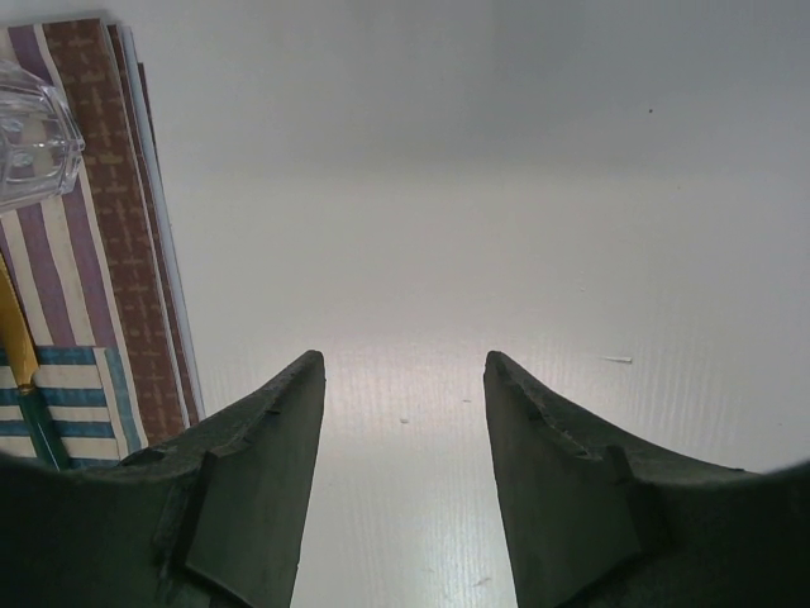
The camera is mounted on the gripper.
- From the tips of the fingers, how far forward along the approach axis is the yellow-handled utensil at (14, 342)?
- 7.4 centimeters more.
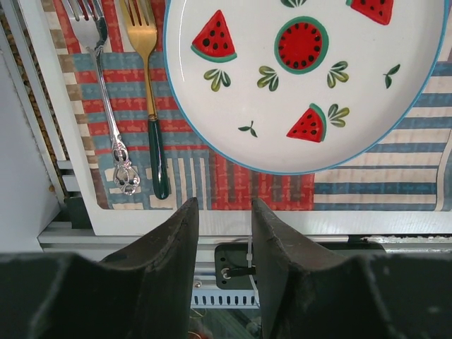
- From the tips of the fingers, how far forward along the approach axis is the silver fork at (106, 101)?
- 11.9 centimeters more.
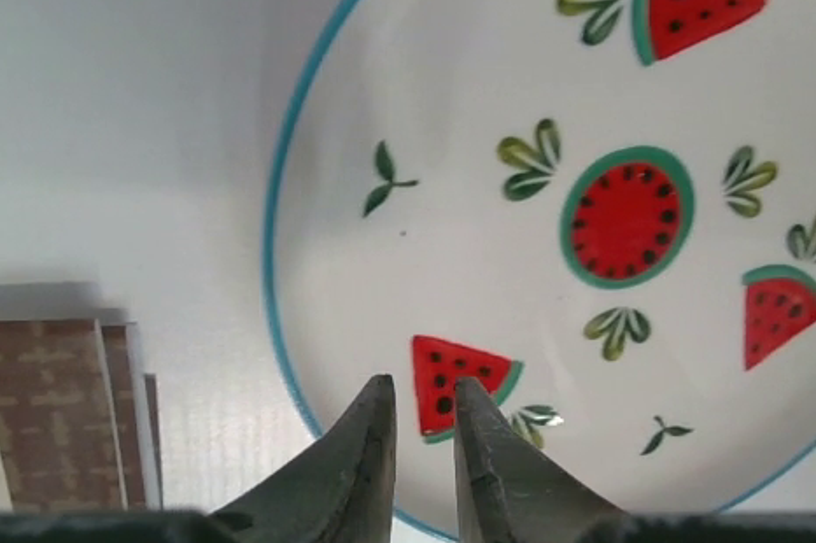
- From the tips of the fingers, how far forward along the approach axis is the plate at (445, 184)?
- 5.6 centimeters more.
